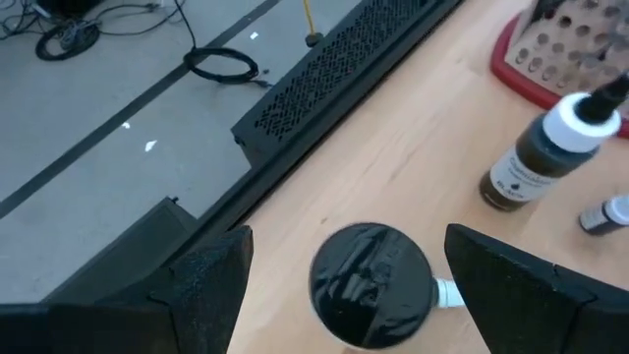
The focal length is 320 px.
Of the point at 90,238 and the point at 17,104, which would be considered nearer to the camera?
the point at 90,238

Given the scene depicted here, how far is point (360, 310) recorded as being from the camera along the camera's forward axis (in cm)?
10.9

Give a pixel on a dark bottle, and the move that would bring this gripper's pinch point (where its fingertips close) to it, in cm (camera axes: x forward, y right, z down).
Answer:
[550, 147], offset (5.9, 11.5, -3.6)

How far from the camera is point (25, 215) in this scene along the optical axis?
47.46 inches

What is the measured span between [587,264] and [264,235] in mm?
223

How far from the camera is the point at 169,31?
158.5 cm

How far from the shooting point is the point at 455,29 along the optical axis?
0.314 metres

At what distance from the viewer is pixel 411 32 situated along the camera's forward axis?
0.293 metres

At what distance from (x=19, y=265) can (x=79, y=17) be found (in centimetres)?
132.7

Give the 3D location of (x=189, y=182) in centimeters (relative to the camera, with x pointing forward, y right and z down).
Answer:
(120.9, -48.7, 0.9)

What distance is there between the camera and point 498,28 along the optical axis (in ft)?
1.018

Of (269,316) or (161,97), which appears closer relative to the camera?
(269,316)

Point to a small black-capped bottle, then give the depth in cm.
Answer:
[371, 285], 11.2 cm

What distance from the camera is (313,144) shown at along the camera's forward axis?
260mm

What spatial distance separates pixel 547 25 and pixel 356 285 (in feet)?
0.828

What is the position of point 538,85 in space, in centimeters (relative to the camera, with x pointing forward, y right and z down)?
(26.5, 18.6, -8.0)

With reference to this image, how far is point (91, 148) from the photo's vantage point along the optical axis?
131.5 cm

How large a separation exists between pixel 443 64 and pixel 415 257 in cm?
24.1

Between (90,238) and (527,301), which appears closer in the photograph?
(527,301)
